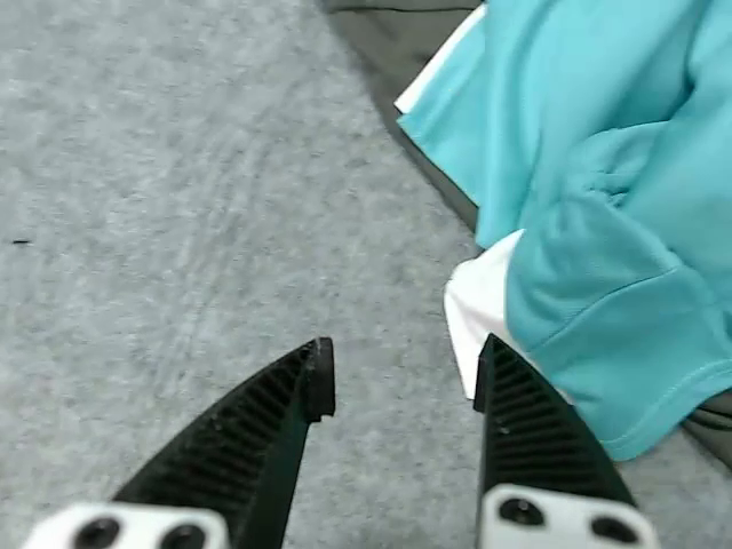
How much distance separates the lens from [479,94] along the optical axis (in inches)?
10.01

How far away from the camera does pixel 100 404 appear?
25.2 cm

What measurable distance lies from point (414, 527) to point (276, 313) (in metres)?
0.122

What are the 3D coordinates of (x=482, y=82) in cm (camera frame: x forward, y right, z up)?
(25.4, 6.3, 9.0)

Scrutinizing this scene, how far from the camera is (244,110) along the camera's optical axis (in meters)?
0.261

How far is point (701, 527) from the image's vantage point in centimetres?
24.9

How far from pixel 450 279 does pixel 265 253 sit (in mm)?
92

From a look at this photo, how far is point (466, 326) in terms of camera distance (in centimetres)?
24.4

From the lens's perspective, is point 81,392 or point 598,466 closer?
point 598,466

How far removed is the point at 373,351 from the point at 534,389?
0.491 ft

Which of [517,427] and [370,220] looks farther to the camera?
[370,220]

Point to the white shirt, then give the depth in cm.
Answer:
(482, 315), 23.8 cm

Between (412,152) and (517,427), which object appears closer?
(517,427)

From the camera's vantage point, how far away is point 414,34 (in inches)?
10.16

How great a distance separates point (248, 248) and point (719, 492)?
10.18 inches

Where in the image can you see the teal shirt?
(595, 173)

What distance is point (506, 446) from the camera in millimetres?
91

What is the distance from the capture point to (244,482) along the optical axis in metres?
0.084

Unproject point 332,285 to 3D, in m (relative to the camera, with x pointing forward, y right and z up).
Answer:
(0.257, -0.010, -0.008)
